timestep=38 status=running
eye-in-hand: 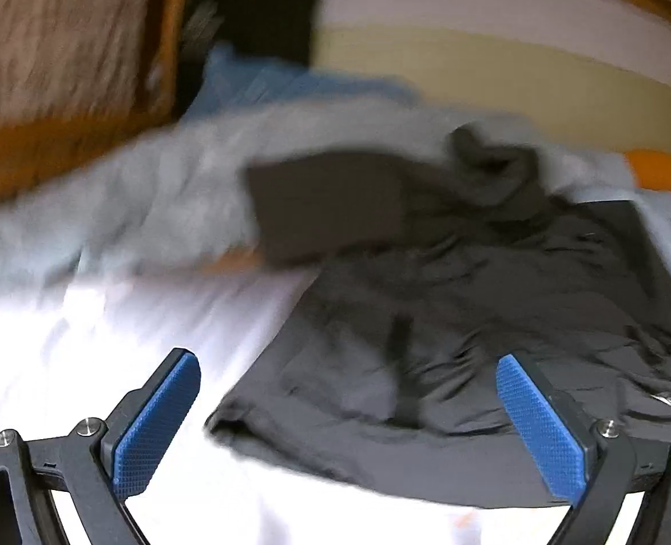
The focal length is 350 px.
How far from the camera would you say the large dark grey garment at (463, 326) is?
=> ~41 cm
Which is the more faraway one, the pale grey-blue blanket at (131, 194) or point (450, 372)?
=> the pale grey-blue blanket at (131, 194)
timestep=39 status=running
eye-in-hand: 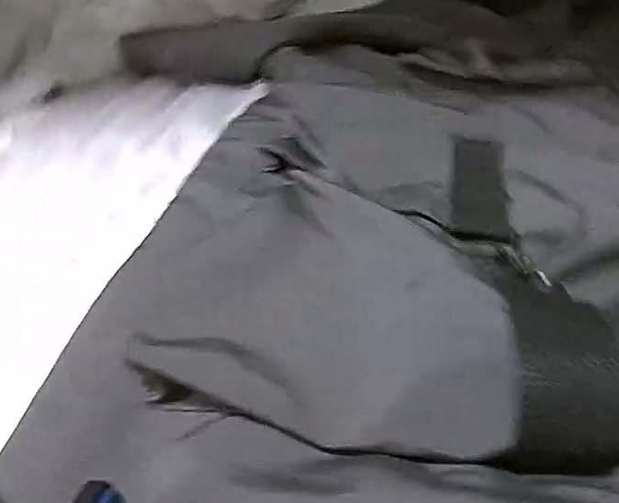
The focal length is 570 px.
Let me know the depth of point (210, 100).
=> ~34 cm
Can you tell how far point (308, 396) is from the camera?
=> ~13 cm
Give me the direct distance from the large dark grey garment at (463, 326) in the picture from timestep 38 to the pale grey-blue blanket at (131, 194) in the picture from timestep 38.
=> ~58 cm
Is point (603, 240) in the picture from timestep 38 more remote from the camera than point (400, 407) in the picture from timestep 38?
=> yep
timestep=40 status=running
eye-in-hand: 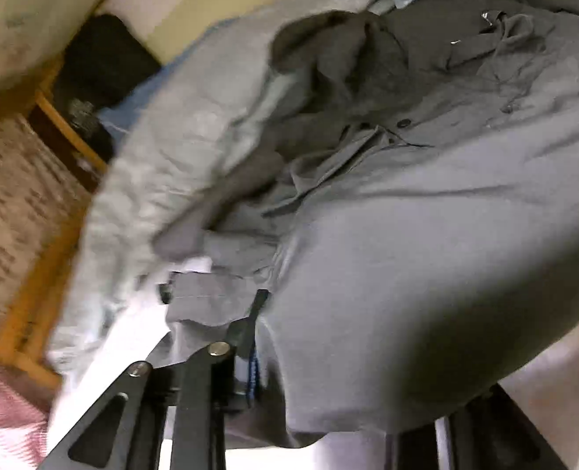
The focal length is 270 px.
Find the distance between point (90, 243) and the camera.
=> ~51 cm
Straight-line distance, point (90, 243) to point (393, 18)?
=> ~75 cm
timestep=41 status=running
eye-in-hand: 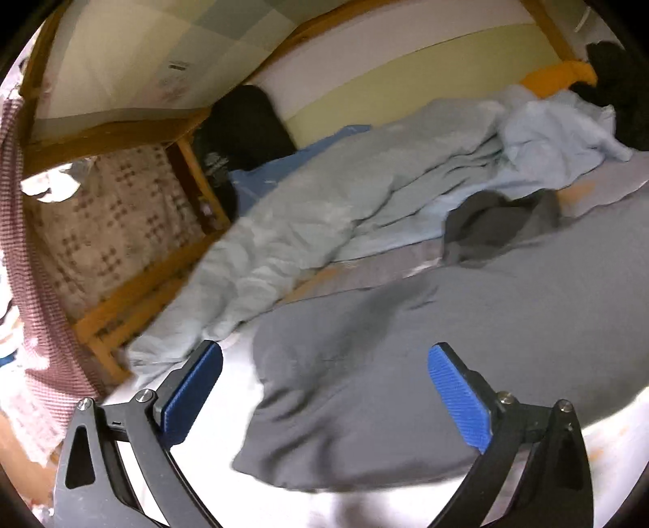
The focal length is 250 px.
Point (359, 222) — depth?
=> ~59 cm
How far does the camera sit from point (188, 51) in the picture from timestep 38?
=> ~95 cm
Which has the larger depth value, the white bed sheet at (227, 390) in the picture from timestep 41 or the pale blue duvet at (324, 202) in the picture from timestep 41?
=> the pale blue duvet
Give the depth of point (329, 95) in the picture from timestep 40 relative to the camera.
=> ~36 cm
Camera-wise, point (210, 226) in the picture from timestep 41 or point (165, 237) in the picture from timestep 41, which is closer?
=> point (165, 237) in the picture from timestep 41
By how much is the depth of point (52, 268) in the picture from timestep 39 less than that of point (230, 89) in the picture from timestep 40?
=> 27 cm
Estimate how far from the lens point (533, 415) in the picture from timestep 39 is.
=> ~11 cm
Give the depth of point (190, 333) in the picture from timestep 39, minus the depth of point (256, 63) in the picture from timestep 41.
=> -62 cm
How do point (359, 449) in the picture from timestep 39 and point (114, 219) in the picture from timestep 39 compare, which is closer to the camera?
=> point (359, 449) in the picture from timestep 39
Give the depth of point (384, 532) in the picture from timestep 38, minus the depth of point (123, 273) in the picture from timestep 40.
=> -30 cm
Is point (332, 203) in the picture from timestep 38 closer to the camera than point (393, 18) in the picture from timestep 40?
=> nope
